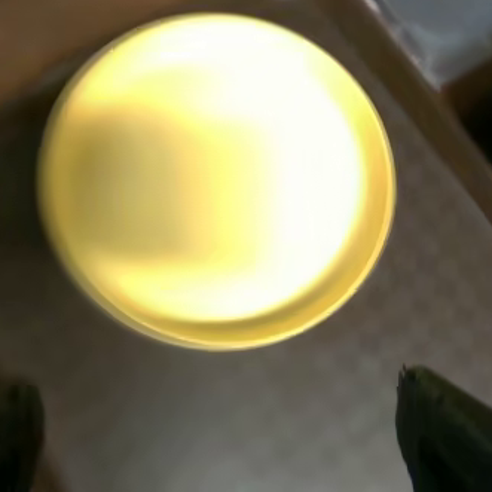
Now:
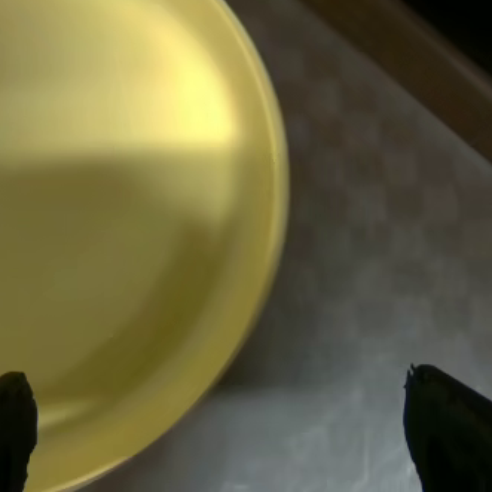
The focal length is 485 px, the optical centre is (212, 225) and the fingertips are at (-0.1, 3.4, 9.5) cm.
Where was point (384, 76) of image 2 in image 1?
[448, 169]
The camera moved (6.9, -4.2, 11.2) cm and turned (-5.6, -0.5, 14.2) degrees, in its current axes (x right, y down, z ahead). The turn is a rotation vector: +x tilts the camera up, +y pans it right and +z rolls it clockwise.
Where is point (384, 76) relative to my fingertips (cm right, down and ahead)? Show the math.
In image 1: (448, 169)
Lens distortion: too large to triangulate
Depth by eye ≈ 17.3 cm
Right of the camera = (x − centre x) × depth ÷ focal length = (384 − 212) × 17.3 ÷ 485 = 6.1 cm
Down from the camera = (y − centre y) × depth ÷ focal length = (76 − 225) × 17.3 ÷ 485 = -5.3 cm
Offset = (right, down, depth) − fingertips = (6.1, -5.3, 17.3) − (-0.1, 3.4, 9.5) = (6.2, -8.7, 7.8) cm
Is that point where the fingertips would close? no
